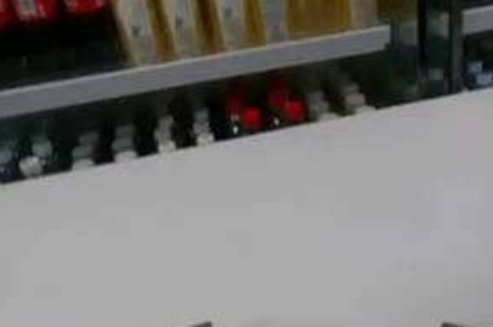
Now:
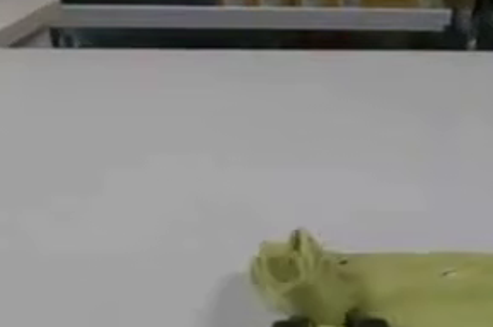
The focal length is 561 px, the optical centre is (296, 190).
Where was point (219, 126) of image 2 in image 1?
[224, 297]
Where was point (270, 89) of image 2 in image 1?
[266, 207]
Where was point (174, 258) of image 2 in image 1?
out of view
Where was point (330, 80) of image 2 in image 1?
[339, 174]
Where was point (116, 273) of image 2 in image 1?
out of view
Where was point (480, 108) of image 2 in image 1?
out of view
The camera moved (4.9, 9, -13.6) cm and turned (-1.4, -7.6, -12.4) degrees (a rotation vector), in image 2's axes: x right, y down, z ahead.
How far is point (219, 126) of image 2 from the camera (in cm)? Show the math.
In image 1: (224, 297)
Lens distortion: small
Without the rotation = (224, 297) rotated by (1.4, 7.6, 12.4) degrees = (279, 272)
Disparity in y = 272 − 126 = 146 px
Pixels from centre = 272 − 190 = 82 px
Depth = (focal length × move down − pixels from centre × move ahead) ÷ disparity = (561 × 9 − 82 × (-13.6)) ÷ 146 = (5049 − (-1115.2)) ÷ 146 = 6164.2 ÷ 146 = 42.2 cm
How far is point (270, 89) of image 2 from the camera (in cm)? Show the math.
In image 1: (266, 207)
Lens distortion: small
Without the rotation = (266, 207) rotated by (1.4, 7.6, 12.4) degrees = (338, 195)
Disparity in y = 195 − 89 = 106 px
Pixels from centre = 195 − 190 = 5 px
Depth = (focal length × move down − pixels from centre × move ahead) ÷ disparity = (561 × 9 − 5 × (-13.6)) ÷ 106 = (5049 − (-68)) ÷ 106 = 5117 ÷ 106 = 48.3 cm
